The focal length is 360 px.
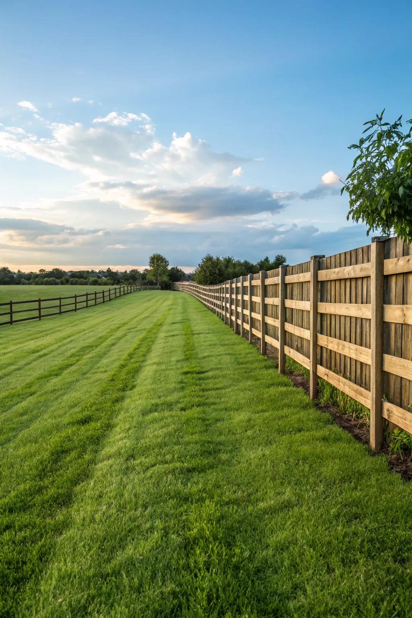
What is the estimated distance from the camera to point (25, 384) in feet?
22.8

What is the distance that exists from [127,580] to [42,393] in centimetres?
484

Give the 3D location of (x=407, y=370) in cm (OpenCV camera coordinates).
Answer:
(187, 57, 336)

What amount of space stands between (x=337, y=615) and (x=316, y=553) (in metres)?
0.40

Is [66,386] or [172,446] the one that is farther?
[66,386]

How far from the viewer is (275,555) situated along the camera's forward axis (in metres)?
2.33

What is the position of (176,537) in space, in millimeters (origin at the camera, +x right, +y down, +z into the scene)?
(-208, 1581, 2502)

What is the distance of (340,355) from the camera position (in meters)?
4.89

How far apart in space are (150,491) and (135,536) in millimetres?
538

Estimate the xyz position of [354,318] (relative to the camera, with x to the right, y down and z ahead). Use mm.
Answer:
(1814, 116, 4422)

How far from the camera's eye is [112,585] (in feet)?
7.08

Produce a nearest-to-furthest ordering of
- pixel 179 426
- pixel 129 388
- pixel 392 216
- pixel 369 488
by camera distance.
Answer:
1. pixel 369 488
2. pixel 392 216
3. pixel 179 426
4. pixel 129 388

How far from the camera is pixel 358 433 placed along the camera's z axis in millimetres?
4250

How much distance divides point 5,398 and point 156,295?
3756cm

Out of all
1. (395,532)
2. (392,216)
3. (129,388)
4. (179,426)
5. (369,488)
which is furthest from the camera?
(129,388)

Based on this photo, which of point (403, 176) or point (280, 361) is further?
point (280, 361)

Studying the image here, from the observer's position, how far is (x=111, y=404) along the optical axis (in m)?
5.49

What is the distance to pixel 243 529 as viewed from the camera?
258 centimetres

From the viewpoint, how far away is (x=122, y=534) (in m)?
2.59

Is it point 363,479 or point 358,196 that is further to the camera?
point 358,196

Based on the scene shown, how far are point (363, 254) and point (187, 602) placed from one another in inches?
143

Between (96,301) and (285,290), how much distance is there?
1002 inches

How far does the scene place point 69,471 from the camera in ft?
11.6
